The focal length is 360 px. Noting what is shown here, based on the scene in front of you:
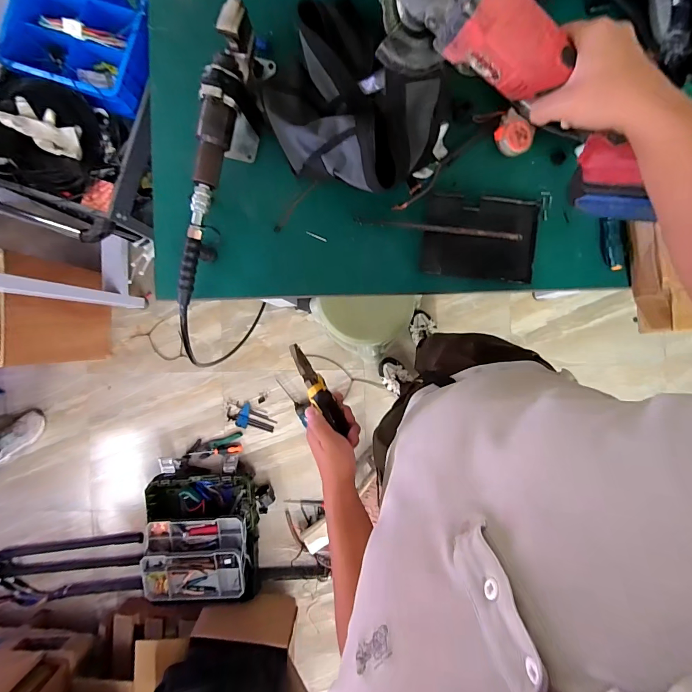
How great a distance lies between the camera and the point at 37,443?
5.125 ft

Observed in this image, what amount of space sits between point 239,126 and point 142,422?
4.491 ft

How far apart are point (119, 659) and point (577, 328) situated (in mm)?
2203

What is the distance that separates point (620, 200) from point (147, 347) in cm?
165.8

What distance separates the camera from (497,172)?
657 mm

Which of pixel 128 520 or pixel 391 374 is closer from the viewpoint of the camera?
pixel 391 374

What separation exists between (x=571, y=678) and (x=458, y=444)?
200 mm

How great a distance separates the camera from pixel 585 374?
4.821ft

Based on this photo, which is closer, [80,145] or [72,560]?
[80,145]

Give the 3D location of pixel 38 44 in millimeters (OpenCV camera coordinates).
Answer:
(-696, -684, 819)

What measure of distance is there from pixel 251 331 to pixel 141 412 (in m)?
0.625

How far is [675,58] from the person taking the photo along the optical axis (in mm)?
582

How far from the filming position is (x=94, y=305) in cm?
132.5

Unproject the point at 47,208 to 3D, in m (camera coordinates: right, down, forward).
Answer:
(-0.754, -0.348, 0.918)

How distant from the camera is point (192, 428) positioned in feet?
5.160

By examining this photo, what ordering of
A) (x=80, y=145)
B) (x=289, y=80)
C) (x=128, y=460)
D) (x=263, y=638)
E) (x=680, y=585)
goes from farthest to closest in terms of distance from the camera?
(x=128, y=460), (x=263, y=638), (x=80, y=145), (x=289, y=80), (x=680, y=585)

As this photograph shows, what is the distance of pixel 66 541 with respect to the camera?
160.7 cm

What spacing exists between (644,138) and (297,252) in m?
0.510

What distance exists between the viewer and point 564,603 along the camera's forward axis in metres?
0.186

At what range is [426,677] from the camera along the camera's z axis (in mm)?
213

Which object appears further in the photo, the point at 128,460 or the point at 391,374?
the point at 128,460

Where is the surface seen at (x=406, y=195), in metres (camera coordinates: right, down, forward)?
(0.111, -0.276, 0.657)

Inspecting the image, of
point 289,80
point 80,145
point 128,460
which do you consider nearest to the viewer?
point 289,80
